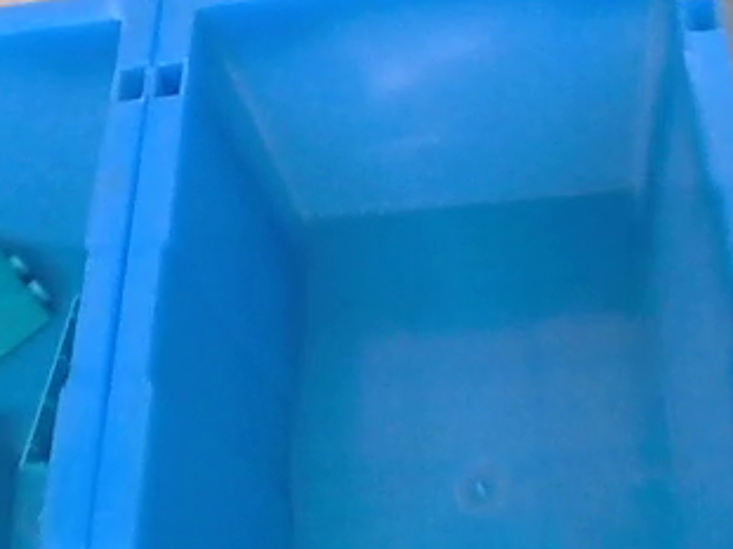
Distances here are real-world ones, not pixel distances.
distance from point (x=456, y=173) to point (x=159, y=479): 6.7 in
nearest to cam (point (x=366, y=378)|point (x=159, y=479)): point (x=159, y=479)
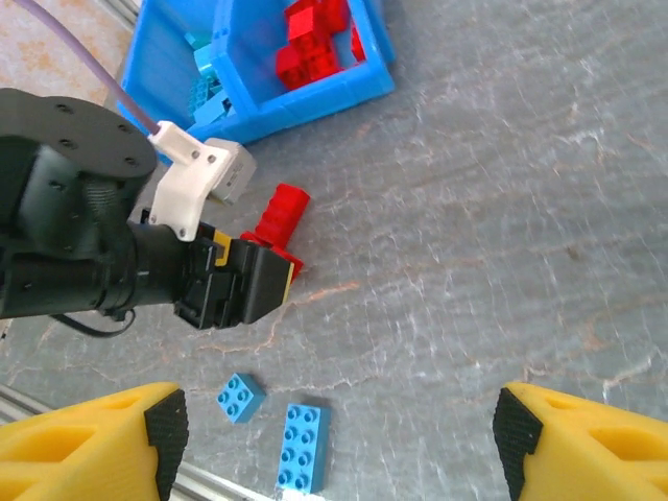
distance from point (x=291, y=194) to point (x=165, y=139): 6.5 in
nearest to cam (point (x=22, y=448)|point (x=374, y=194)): point (x=22, y=448)
